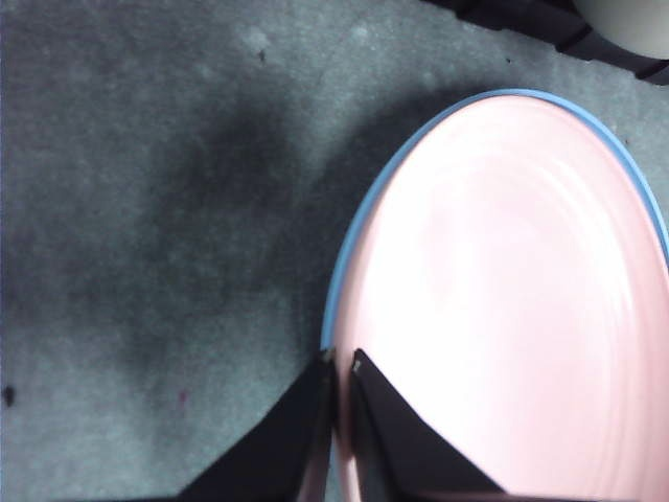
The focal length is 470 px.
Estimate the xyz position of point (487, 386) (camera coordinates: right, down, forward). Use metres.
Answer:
(0.053, 0.050, 0.176)

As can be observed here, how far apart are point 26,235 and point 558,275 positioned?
0.207 meters

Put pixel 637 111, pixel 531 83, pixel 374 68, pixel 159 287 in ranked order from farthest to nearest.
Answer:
pixel 637 111 > pixel 531 83 > pixel 374 68 > pixel 159 287

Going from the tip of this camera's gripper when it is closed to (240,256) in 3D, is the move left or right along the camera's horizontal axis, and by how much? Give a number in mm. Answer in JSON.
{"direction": "left", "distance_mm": 34}

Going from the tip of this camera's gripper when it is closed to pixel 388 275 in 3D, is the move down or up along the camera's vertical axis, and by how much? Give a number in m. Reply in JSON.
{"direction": "up", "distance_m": 0.022}

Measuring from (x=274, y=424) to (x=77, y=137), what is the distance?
0.321 ft

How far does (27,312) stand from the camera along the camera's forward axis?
0.124 meters

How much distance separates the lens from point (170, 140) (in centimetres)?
14.3

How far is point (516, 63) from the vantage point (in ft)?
0.734

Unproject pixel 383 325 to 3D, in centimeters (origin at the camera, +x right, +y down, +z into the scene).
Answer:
(1.2, 2.2, 14.2)

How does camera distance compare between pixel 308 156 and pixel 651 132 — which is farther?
pixel 651 132

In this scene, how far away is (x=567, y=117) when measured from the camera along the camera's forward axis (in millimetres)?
206

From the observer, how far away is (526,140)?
0.197 meters

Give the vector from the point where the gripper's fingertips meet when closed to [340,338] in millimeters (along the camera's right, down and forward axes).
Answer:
(-2, -9, -9)

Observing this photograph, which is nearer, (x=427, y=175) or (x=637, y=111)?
(x=427, y=175)

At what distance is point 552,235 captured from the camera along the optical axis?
0.715 ft

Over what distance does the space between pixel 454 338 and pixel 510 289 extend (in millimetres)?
46

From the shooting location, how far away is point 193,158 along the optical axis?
14.7cm

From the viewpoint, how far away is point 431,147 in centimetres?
16.0

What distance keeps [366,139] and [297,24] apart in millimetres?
46

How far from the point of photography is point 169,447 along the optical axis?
0.140m

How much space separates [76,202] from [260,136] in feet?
0.192

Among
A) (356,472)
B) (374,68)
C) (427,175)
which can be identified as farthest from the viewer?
(374,68)

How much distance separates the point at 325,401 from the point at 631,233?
0.207 m

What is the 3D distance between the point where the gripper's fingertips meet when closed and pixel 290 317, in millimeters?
42

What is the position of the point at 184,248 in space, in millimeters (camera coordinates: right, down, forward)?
(-48, -1, 144)

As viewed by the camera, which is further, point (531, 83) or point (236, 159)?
point (531, 83)
